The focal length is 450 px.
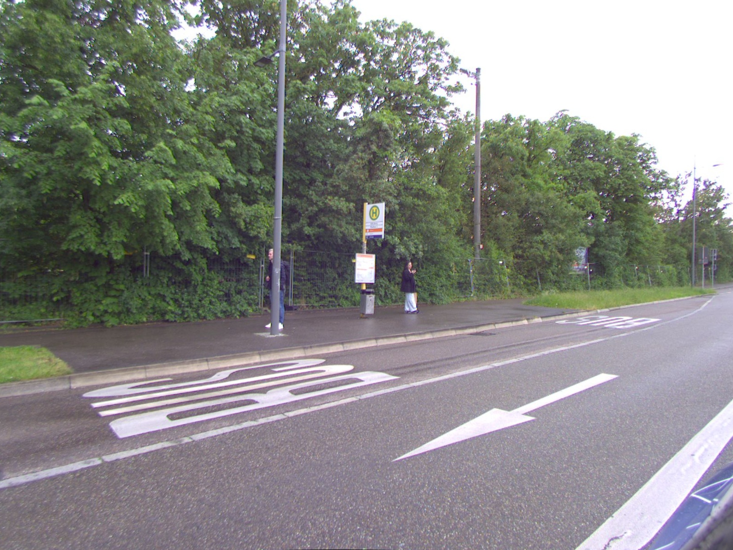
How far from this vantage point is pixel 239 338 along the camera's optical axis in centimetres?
922

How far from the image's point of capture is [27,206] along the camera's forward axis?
8832 millimetres

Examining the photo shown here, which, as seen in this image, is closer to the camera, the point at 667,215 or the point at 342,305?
the point at 342,305

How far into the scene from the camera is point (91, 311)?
1048 centimetres

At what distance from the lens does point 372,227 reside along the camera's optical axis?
44.4 ft

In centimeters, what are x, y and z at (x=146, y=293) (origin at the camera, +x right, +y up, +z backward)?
(-565, -46, -1137)

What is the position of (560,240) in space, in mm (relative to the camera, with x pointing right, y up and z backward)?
(11114, 1894, -26810)

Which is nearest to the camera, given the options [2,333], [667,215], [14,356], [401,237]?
[14,356]

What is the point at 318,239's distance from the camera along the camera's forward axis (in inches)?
652

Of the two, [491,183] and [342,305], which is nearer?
[342,305]

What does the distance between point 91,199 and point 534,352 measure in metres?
9.99

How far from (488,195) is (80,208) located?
21.4 m

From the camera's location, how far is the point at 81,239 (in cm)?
941

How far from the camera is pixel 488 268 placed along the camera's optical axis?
78.2ft

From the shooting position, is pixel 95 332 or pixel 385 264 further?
pixel 385 264

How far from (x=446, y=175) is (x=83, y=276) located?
16.8 meters

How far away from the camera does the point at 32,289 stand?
1017cm

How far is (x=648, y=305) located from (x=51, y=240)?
23785mm

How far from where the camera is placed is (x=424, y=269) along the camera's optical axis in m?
19.7

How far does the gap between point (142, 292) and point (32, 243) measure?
2661 mm

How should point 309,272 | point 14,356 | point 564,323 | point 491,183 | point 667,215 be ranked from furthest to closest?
point 667,215, point 491,183, point 309,272, point 564,323, point 14,356

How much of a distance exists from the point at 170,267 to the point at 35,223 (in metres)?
3.28

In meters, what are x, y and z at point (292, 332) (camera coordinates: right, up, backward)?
(-1.70, -1.26, -10.33)
